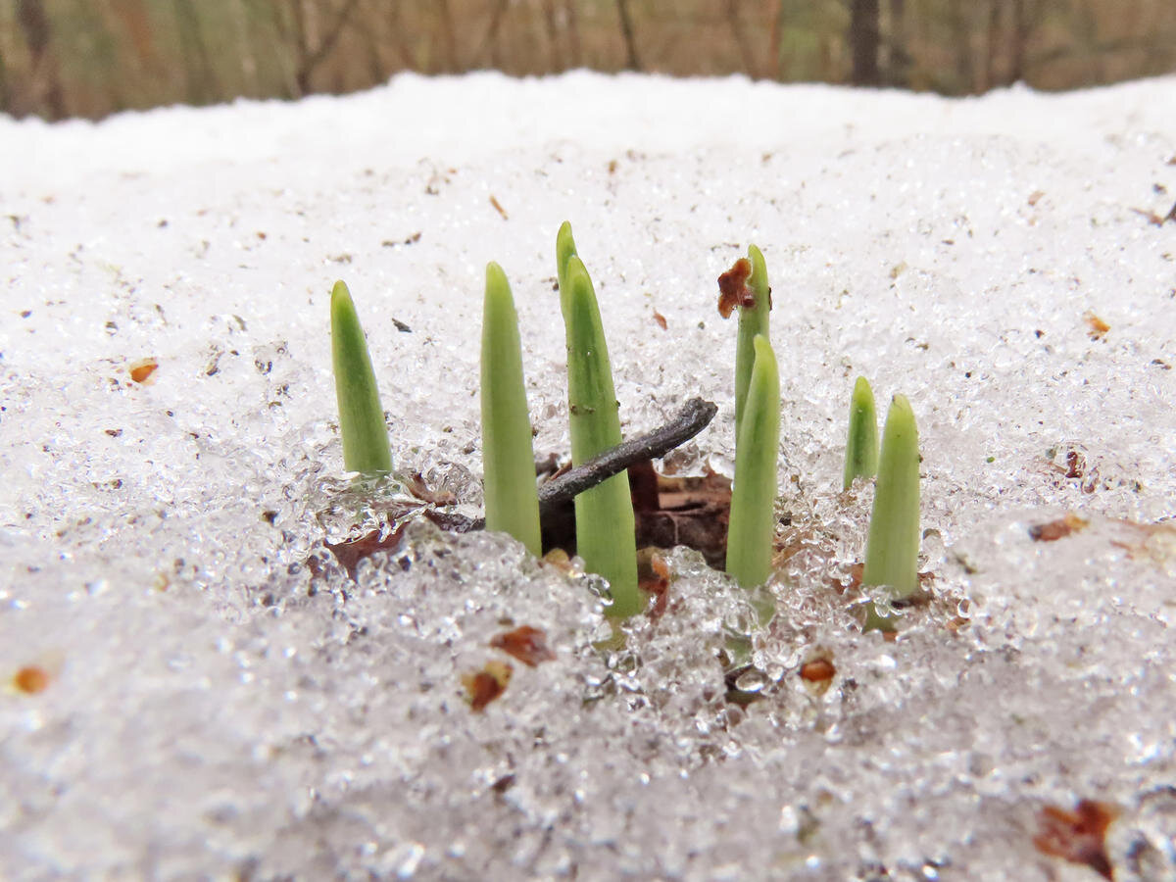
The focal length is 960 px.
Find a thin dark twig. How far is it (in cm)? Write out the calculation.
Pixel: (610, 463)
Endpoints: (445, 528), (717, 411)
Size in the image = sqrt((717 - 445)**2 + (528 - 411)**2) = 296 px
Physical size ~ 4.7 cm
Distance = focal length * physical size / size in the image = 960 * 4.7 / 296 = 15.2 cm
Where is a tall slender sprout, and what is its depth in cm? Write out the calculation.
Pixel: (598, 434)
Endpoints: (565, 222), (622, 613)
Size in the image = sqrt((622 - 565)**2 + (613 - 222)**2) = 395 px
Physical size ~ 6.0 cm
Distance = focal length * physical size / size in the image = 960 * 6.0 / 395 = 14.6 cm
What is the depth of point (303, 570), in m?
0.16
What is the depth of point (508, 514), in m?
0.15
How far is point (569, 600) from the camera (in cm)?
15.0
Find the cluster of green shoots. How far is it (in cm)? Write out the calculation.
Pixel: (604, 435)
Endpoints: (335, 365), (913, 501)
Size in the image = sqrt((913 - 335)**2 + (501 - 365)**2) = 594 px
Physical size ~ 8.9 cm
Distance = focal length * physical size / size in the image = 960 * 8.9 / 594 = 14.4 cm
